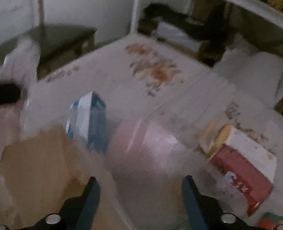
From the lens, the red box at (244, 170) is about 203 mm away.
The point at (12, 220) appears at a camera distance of 168 mm.
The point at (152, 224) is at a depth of 200 mm.
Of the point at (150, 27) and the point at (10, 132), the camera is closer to the point at (10, 132).
